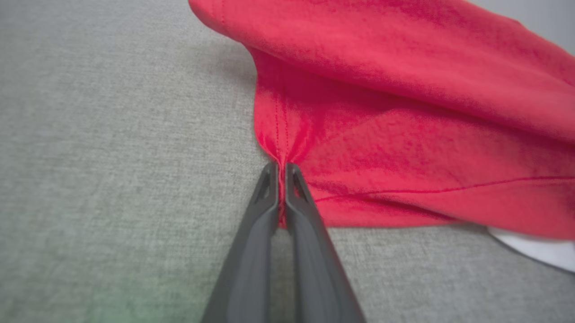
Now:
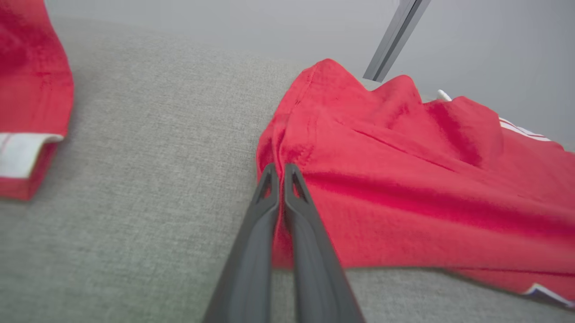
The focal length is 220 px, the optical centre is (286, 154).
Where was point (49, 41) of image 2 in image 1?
out of view
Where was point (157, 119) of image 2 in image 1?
[46, 52]
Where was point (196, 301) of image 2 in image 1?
[57, 214]
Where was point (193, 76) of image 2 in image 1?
[100, 12]
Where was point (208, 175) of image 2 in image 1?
[94, 97]
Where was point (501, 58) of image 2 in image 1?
out of view
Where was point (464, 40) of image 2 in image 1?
out of view
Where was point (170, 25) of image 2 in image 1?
out of view
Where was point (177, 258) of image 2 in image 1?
[43, 176]
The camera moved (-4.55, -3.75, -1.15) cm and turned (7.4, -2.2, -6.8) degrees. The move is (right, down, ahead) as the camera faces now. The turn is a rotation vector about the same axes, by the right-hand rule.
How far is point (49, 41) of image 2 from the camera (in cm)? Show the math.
Same point in image 1: out of view, so can't triangulate
Estimated depth ≈ 12.8 cm
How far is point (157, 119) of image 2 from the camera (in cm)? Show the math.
Same point in image 1: (46, 52)
Lens distortion: too large to triangulate
Estimated depth ≈ 15.1 cm
